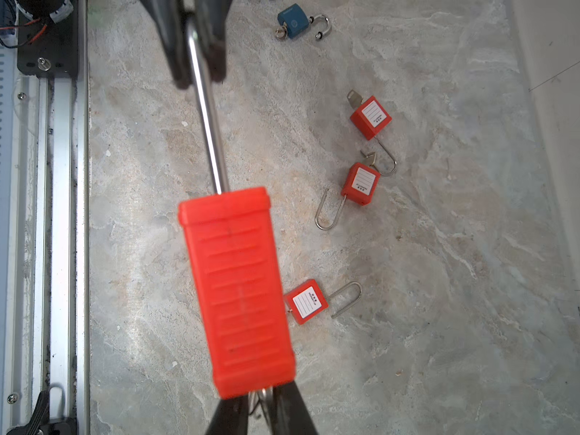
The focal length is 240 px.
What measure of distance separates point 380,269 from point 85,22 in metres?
0.55

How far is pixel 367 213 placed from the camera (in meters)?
0.39

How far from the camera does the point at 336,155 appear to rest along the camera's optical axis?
15.43 inches

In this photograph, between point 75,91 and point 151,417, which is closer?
point 151,417

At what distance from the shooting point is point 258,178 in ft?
1.17

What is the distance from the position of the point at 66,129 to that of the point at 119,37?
0.15m

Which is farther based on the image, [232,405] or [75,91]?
[75,91]

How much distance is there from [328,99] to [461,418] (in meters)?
0.47

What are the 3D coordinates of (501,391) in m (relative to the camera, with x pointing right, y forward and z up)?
(0.304, 0.387, -0.237)

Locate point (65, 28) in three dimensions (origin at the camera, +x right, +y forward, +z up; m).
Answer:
(-0.311, 0.314, 0.246)

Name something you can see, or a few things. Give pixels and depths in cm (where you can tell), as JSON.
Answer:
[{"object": "blue lock", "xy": [292, 21], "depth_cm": 39.9}, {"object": "metal key", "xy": [260, 401]}]

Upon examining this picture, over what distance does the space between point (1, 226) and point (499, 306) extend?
0.70 m

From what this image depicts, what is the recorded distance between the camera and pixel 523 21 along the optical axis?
1.761 feet

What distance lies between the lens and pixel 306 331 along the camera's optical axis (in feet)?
1.09

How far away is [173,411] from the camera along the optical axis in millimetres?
273

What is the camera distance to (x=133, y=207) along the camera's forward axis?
12.02 inches

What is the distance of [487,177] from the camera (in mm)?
449

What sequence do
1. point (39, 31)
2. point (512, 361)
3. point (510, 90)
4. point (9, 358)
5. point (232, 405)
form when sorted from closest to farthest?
point (232, 405) → point (9, 358) → point (39, 31) → point (512, 361) → point (510, 90)
